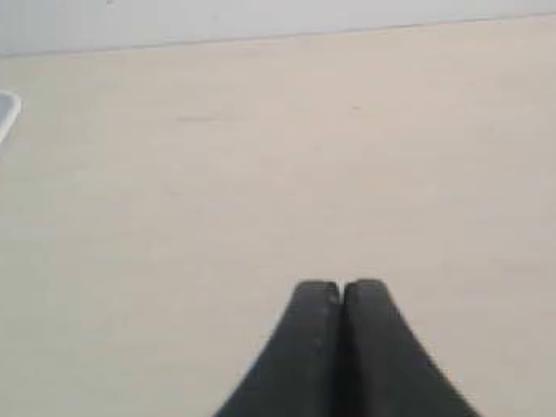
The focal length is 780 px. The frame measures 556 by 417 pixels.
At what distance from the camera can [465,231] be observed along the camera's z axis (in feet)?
1.497

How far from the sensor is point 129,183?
523mm

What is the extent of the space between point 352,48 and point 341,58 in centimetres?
2.3

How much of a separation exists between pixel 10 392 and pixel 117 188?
6.46 inches

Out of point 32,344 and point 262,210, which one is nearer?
point 32,344

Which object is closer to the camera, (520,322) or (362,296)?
(362,296)

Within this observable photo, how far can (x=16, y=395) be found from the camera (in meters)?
0.387

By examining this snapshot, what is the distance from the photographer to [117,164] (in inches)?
21.35

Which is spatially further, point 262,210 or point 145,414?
point 262,210

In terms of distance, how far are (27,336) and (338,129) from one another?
25.2 cm

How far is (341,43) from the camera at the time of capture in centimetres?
68.2

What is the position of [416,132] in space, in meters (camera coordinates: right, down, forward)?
(0.098, -0.053, 0.550)

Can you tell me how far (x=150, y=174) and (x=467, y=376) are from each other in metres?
0.255

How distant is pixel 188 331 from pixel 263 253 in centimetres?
6.8

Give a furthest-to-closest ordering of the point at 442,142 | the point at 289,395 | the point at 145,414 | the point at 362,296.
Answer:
the point at 442,142, the point at 145,414, the point at 362,296, the point at 289,395

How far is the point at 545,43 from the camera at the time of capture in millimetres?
656

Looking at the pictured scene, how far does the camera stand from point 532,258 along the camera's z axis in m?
0.433

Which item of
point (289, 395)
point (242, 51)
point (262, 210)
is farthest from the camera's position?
point (242, 51)

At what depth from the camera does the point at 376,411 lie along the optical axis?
83 millimetres

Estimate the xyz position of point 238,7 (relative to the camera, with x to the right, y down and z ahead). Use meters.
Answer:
(-0.036, -0.178, 0.686)

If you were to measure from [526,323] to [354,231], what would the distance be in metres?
0.114

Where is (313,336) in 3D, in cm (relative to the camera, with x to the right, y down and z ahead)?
(0.4, 1.6, 9.9)

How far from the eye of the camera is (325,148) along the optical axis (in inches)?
21.30
